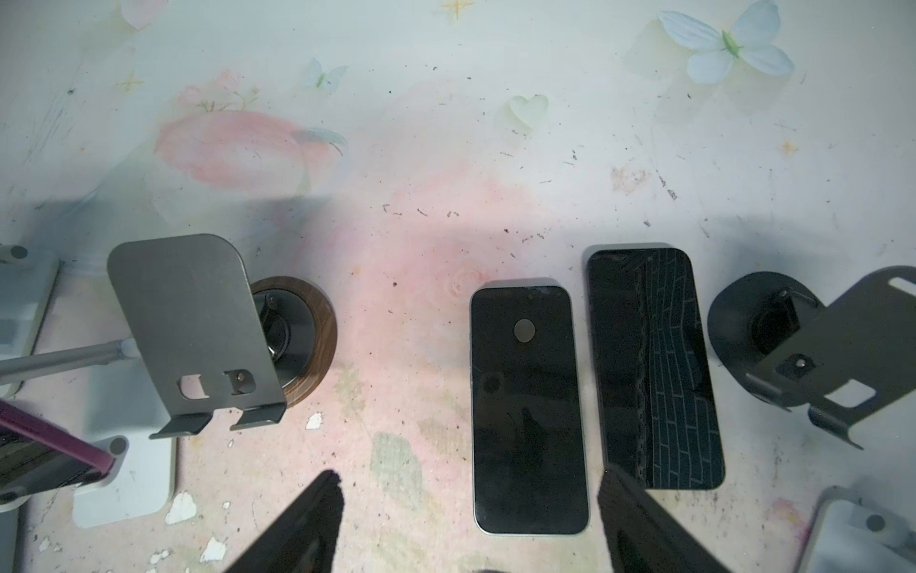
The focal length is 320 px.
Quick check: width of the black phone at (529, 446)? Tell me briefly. Maybe 7.0 cm.
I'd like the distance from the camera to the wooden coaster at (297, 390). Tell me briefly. 22.4 cm or so.
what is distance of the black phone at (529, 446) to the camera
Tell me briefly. I'd say 20.8 cm.
